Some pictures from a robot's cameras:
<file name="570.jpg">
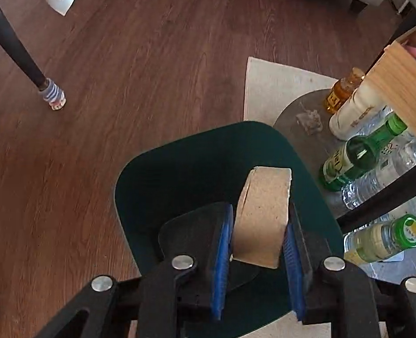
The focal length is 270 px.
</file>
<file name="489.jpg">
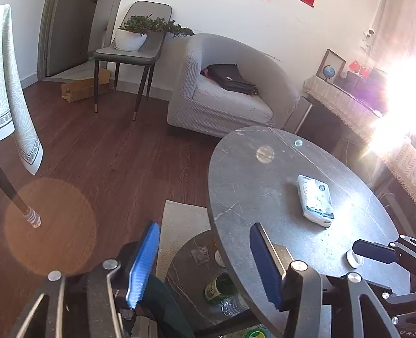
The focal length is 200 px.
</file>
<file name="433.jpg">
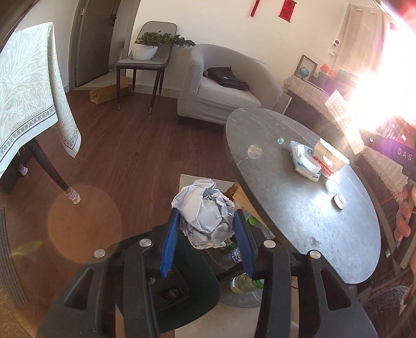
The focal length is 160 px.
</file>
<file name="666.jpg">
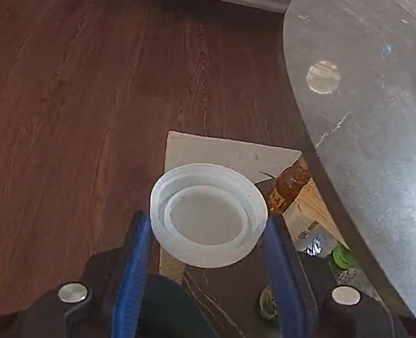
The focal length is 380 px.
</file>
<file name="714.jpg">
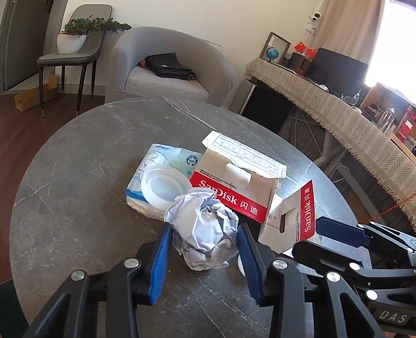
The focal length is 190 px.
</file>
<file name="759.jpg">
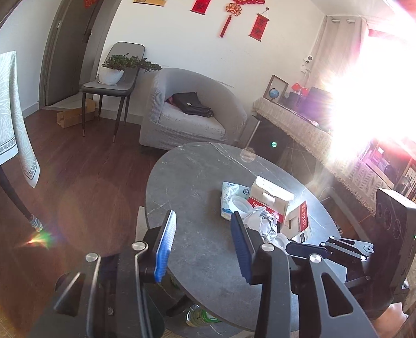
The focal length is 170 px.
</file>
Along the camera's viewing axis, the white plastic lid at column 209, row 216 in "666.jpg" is 12.8 cm out.
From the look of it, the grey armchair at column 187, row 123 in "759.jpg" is 107.4 cm from the camera.
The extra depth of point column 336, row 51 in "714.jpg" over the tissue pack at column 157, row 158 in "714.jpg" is 92.3 cm.
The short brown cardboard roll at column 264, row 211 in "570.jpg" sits 10.5 cm from the camera.
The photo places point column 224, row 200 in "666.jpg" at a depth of 13.1 cm.
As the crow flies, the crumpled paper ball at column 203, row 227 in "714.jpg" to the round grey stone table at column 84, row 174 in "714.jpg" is 11.8 cm.
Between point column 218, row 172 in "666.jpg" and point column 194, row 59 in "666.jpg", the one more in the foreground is point column 218, row 172 in "666.jpg".
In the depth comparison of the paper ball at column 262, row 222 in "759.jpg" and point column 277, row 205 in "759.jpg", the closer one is the paper ball at column 262, row 222 in "759.jpg".
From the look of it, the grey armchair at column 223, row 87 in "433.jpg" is 102.8 cm from the camera.
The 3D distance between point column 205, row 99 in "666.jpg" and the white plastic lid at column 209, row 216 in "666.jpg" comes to 83.1 cm.
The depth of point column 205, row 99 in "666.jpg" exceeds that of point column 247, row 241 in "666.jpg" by 81.5 cm.
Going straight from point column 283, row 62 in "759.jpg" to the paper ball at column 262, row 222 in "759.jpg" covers 191.8 cm.
